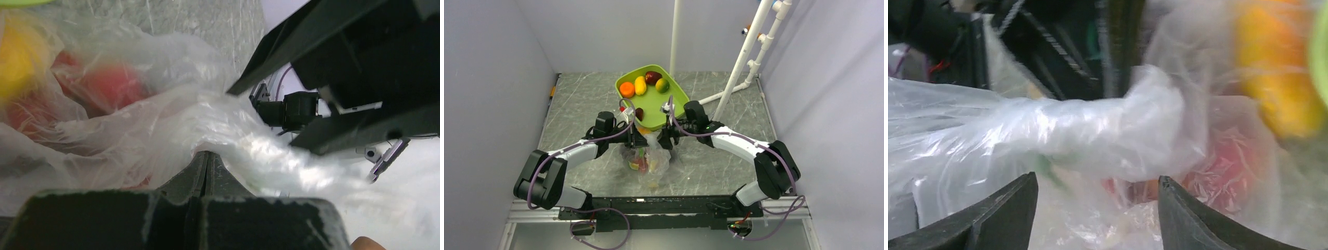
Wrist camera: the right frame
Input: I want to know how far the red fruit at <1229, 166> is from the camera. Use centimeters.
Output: The red fruit at <1229, 166> sits about 22.8 centimeters away.
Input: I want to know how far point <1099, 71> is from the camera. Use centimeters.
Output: Point <1099, 71> sits about 15.6 centimeters away.
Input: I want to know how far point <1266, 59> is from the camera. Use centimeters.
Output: Point <1266, 59> sits about 22.5 centimeters away.
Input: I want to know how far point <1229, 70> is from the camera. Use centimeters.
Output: Point <1229, 70> sits about 23.8 centimeters away.
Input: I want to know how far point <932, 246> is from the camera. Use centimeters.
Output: Point <932, 246> sits about 6.7 centimeters away.
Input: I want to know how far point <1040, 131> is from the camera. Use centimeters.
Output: Point <1040, 131> sits about 14.5 centimeters away.
